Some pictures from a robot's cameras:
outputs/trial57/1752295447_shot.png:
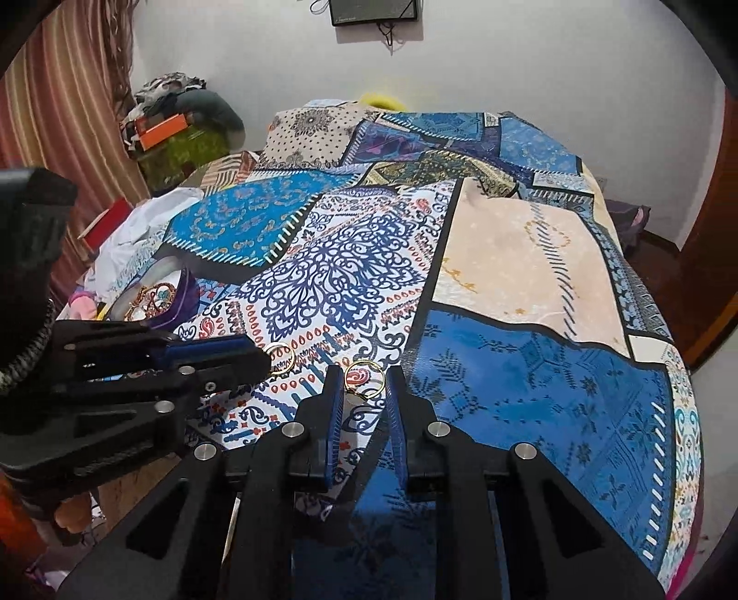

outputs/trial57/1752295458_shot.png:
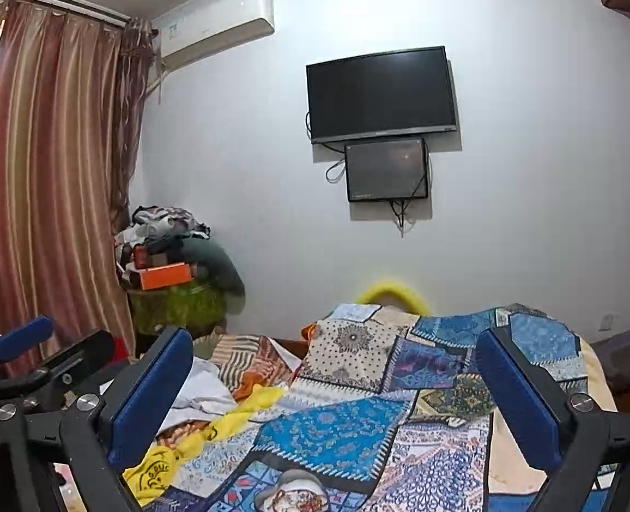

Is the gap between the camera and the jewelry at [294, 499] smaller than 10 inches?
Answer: No.
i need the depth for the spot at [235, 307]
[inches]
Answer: 82.6 inches.
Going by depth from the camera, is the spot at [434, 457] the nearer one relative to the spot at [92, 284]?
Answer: Yes.
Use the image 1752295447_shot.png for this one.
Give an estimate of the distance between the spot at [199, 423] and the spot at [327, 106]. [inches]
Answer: 29.2 inches.
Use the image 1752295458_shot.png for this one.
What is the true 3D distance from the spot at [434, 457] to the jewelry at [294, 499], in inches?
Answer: 8.0 inches.
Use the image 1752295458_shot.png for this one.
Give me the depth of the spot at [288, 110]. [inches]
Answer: 68.9 inches.
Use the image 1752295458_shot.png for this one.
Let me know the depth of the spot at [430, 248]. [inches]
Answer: 63.4 inches.
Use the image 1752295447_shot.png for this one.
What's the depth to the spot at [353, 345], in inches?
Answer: 6.0 inches.
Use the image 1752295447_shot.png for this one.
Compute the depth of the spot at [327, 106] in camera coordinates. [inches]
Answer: 23.5 inches.
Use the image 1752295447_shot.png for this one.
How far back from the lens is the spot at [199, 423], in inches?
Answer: 4.7 inches.
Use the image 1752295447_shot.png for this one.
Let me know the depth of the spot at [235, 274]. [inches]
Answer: 10.6 inches.
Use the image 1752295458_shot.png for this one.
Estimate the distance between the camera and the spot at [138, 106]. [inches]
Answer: 80.3 inches.
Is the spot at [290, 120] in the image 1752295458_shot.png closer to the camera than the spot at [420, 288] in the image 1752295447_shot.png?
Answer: No.
